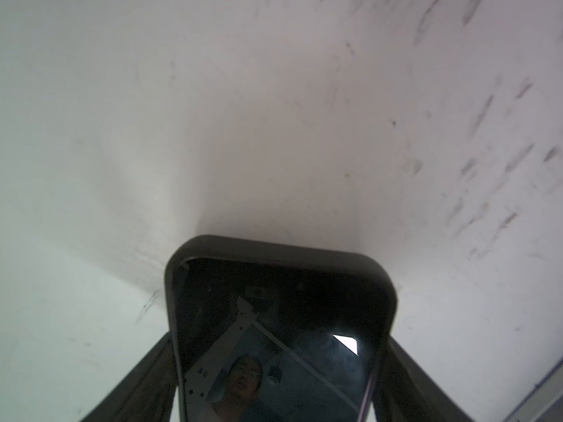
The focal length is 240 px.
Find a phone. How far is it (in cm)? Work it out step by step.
Position in the image: (250, 371)
Edges: (170, 328), (390, 328)
Size in pixels = 390 - 170 = 220 px
True size ~ 7.8 cm
Depth = focal length * true size / size in pixels = 240 * 7.8 / 220 = 8.5 cm
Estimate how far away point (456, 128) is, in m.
0.088
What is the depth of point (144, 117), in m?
0.079
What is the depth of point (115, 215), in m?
0.088
